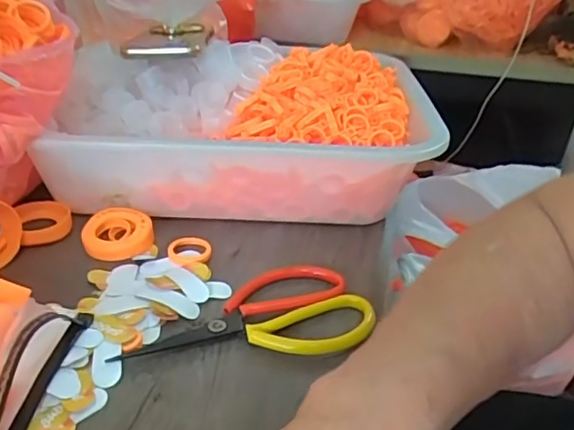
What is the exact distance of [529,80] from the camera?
39.05 inches

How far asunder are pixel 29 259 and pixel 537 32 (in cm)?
93.0

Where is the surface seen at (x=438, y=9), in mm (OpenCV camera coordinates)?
(265, -360, 1030)

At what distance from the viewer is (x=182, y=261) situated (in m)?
0.450

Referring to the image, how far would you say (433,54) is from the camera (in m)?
1.016

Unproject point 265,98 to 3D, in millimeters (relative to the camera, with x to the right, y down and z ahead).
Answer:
(-21, -111, 549)

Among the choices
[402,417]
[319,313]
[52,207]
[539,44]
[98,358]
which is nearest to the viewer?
[402,417]

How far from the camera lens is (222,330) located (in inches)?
15.06

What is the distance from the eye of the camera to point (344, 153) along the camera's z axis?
0.441m

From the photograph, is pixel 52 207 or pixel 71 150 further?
pixel 52 207

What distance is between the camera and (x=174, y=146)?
43.4 centimetres

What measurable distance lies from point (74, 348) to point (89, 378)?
2.4cm

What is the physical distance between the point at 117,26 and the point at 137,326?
1.288 feet

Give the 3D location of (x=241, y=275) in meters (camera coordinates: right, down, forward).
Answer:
(-0.036, 0.047, 0.449)

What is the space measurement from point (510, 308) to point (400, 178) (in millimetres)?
212

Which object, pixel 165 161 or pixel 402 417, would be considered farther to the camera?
pixel 165 161

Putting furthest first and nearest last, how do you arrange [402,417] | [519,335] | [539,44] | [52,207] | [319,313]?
[539,44], [52,207], [319,313], [519,335], [402,417]

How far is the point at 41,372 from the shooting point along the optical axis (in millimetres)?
334

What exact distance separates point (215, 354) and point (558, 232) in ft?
0.699

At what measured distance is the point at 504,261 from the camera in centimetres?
29.1

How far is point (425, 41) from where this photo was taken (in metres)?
1.025

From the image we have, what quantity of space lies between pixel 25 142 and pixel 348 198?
0.257 m
